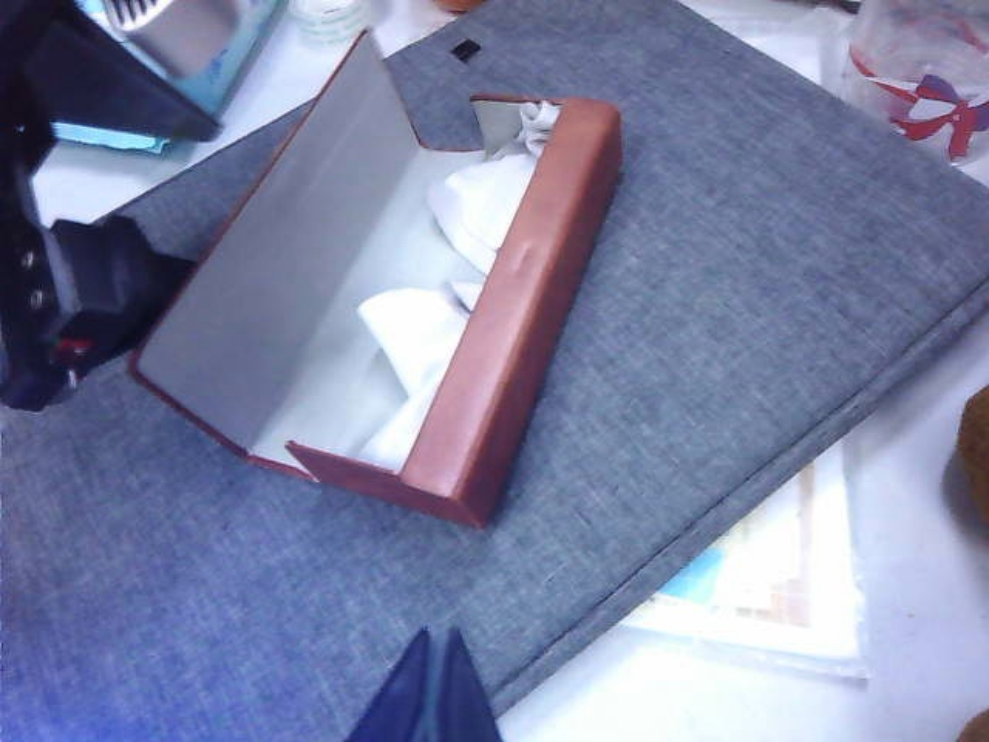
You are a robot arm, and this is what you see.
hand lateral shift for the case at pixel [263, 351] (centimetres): 7.9 to the left
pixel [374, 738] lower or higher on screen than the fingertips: lower
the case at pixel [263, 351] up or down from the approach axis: down
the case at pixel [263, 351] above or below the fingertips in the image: above
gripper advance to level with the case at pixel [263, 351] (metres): 0.153
